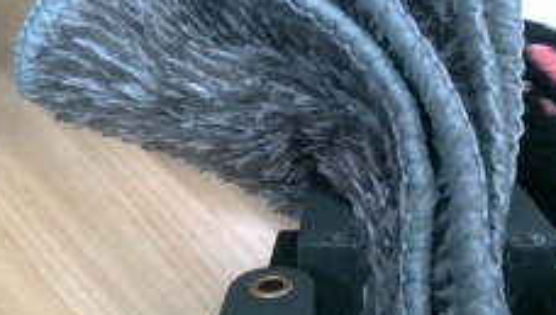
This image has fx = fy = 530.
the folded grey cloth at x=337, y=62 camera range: 90 mm.
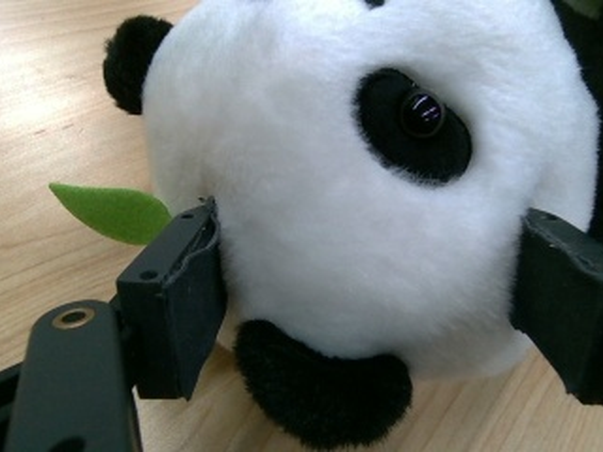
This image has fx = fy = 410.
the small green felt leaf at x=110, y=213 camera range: 120 mm.
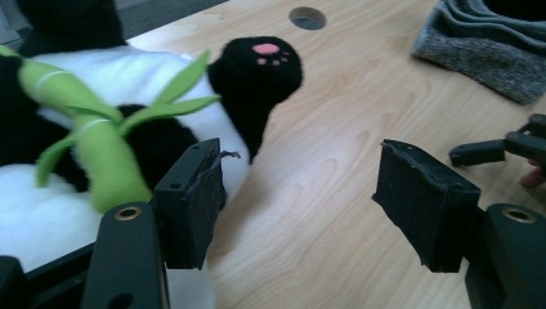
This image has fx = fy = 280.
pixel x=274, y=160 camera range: 248 mm.
